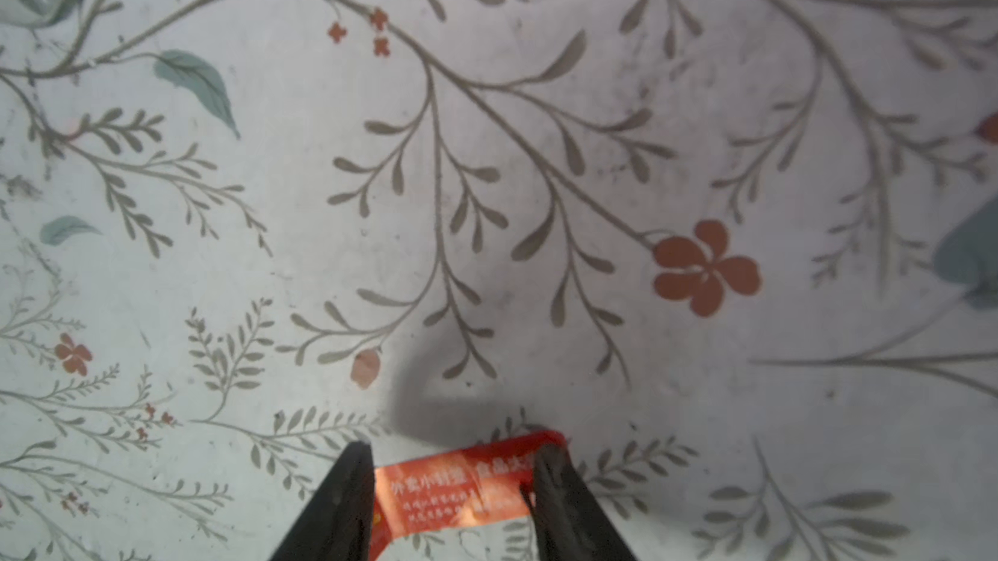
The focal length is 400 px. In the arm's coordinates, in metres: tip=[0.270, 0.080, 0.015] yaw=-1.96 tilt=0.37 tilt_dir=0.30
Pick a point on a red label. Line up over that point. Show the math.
Red label: pixel (454, 496)
Going straight down, the gripper lands at: (463, 444)
Error right in the picture ≈ -0.002 m
Error up in the picture ≈ -0.015 m
Picture right, in the arm's axes = (cos(yaw), sin(yaw)) = (cos(-1.96), sin(-1.96)) = (-0.379, -0.925)
Picture up, in the arm's axes = (-sin(yaw), cos(yaw)) = (0.925, -0.379)
Move = error right · picture right + error up · picture up = -0.002 · (-0.379, -0.925) + (-0.015) · (0.925, -0.379) = (-0.013, 0.008) m
New position = tip + move = (0.270, 0.080) + (-0.013, 0.008) = (0.257, 0.088) m
Distance to move = √((-0.013)² + 0.008²) = 0.015 m
Lined up already (within 0.02 m)? 0.015 < 0.02, so yes
